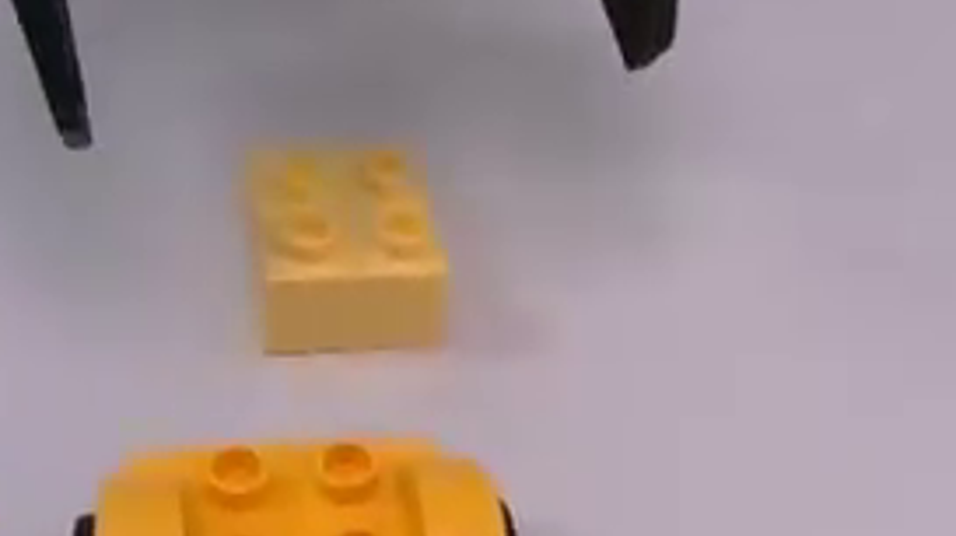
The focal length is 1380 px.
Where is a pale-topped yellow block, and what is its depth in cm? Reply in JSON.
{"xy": [351, 271], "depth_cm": 23.8}
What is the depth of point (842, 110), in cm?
32.9
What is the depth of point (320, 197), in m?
0.25
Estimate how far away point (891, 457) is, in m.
0.26
